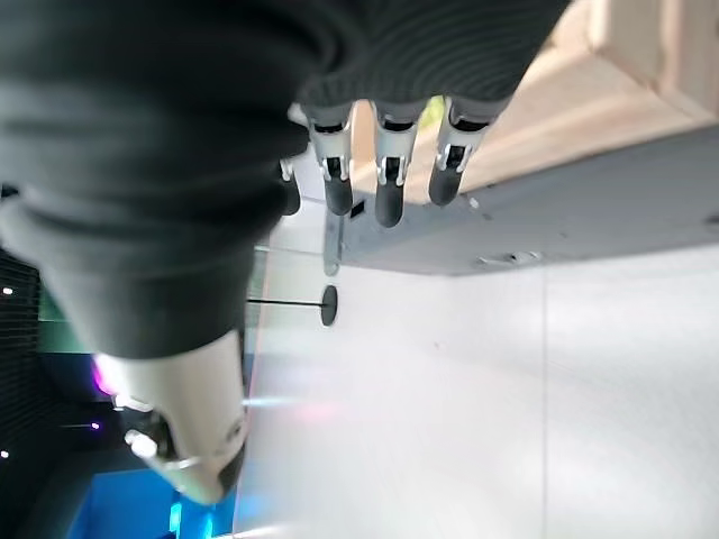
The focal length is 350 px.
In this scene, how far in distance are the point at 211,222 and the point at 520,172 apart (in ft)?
1.076

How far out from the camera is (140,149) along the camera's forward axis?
50 millimetres

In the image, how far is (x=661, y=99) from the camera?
0.592 ft

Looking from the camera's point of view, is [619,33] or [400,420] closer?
[619,33]

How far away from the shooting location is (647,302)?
0.507 m

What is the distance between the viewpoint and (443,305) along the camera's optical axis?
2.783ft

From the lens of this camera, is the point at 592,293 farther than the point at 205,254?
Yes

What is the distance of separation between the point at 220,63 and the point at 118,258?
0.035 m

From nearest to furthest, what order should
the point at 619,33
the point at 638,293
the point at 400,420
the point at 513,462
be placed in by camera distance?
1. the point at 619,33
2. the point at 638,293
3. the point at 513,462
4. the point at 400,420

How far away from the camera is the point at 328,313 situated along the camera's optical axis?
4.288 feet

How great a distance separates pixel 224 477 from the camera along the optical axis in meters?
0.095

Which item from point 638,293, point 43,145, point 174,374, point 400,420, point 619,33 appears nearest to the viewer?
point 43,145

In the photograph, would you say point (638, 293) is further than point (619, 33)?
Yes

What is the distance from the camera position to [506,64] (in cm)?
7.3

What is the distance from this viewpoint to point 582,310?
58.7 centimetres

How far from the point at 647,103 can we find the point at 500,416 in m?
0.645

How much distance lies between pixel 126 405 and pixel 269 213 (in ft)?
0.171

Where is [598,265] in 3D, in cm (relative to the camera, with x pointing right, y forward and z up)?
(40.9, 57.1, 3.4)

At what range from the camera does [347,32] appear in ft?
0.193

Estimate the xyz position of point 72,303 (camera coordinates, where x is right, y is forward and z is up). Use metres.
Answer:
(-0.050, 0.066, -0.003)

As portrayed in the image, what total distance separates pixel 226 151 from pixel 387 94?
0.143 feet

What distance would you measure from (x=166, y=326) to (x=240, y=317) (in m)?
0.018

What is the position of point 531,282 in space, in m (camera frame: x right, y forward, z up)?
(0.354, 0.667, 0.008)
